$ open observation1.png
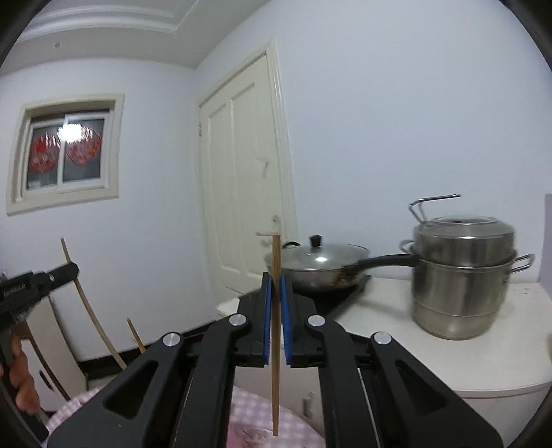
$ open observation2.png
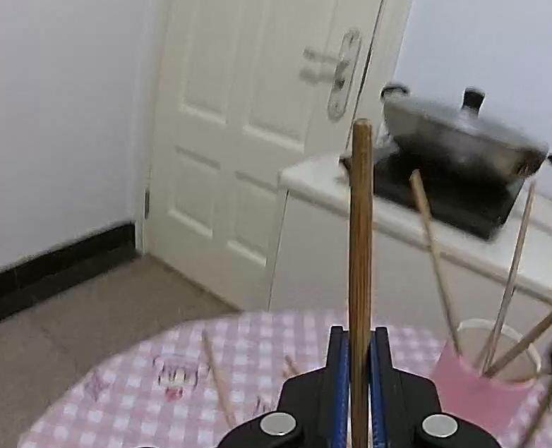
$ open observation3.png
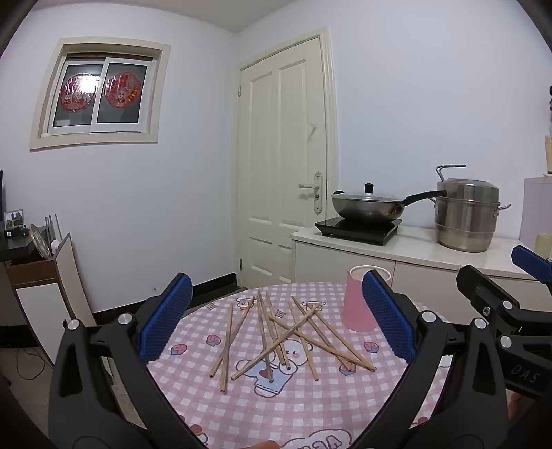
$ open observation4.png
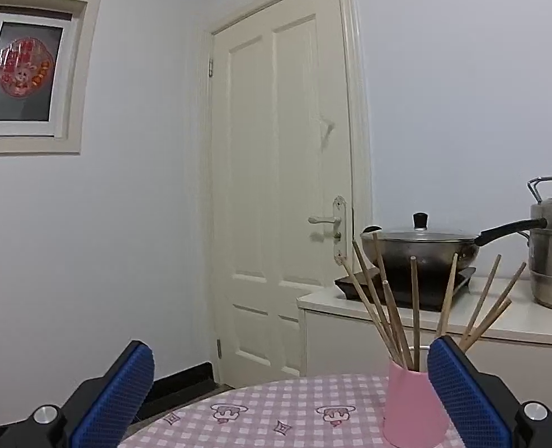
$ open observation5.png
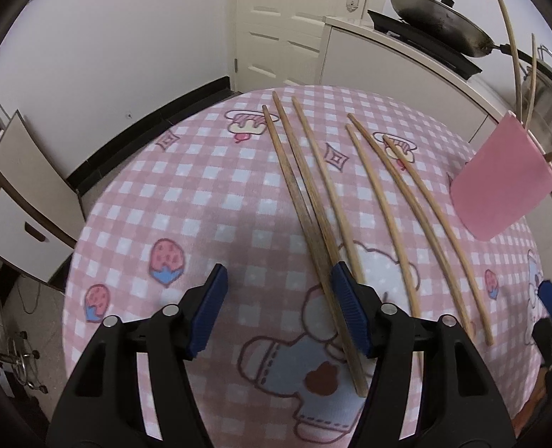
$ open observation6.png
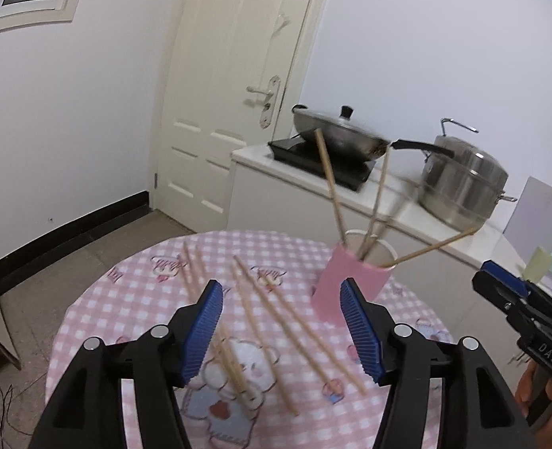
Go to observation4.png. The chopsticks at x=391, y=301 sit 35.3 centimetres from the camera.
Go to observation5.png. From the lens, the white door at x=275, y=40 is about 89.8 centimetres away.
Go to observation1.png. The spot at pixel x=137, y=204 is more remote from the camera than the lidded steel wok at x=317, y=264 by 81.5 centimetres.
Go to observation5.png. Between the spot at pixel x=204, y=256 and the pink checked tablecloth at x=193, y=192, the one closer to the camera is the spot at pixel x=204, y=256.
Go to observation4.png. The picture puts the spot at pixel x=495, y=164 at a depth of 89.3 centimetres.
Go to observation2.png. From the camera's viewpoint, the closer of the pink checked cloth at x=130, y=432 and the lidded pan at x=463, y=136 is the pink checked cloth.
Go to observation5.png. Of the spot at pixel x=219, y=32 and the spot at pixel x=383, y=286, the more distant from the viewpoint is the spot at pixel x=219, y=32.
